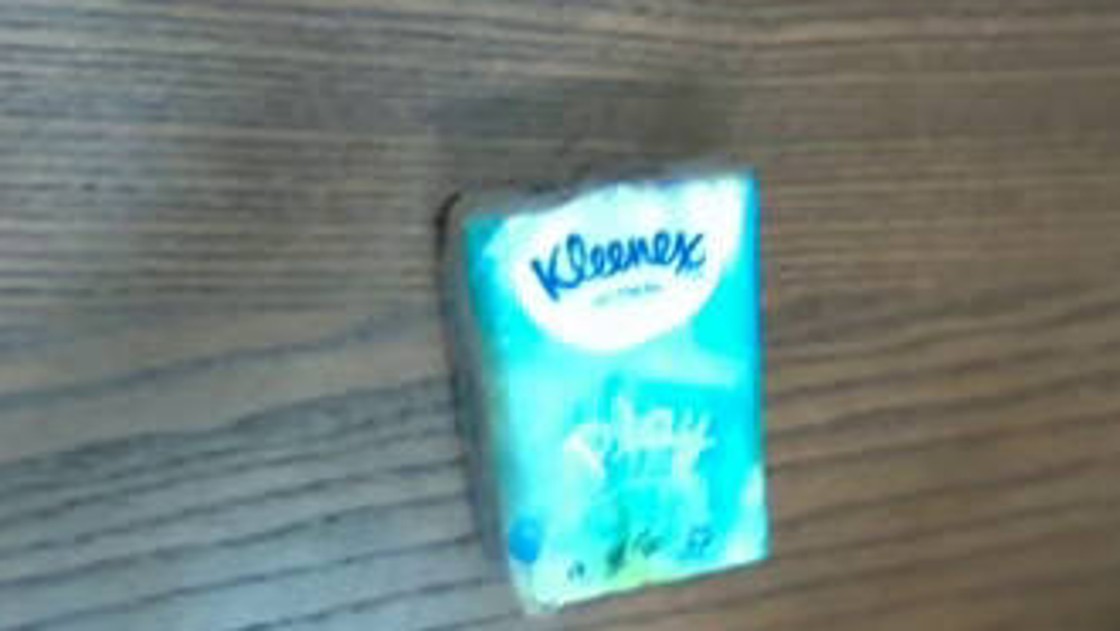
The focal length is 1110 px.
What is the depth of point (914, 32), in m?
0.212
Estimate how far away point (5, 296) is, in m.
0.184
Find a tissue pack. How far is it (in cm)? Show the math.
Position in the image: (605, 269)
Endpoints: (463, 407), (760, 371)
Size in the image = sqrt((760 - 463)**2 + (407 - 371)**2) = 299 px
Physical size ~ 5.3 cm
Depth = focal length * physical size / size in the image = 1110 * 5.3 / 299 = 19.7 cm
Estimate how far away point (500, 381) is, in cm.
18.4
